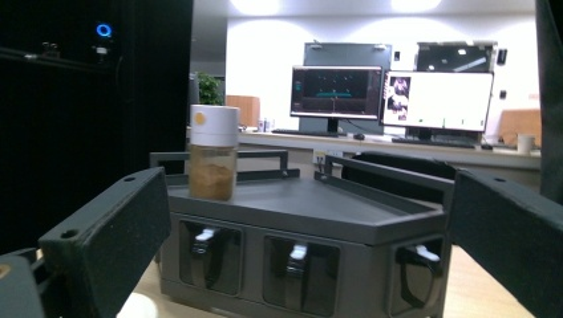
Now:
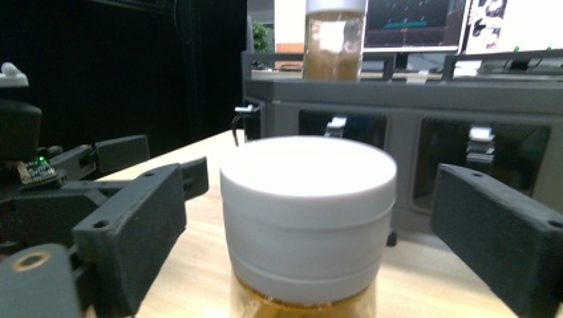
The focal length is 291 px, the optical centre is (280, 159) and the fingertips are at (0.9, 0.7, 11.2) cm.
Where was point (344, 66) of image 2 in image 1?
[219, 186]
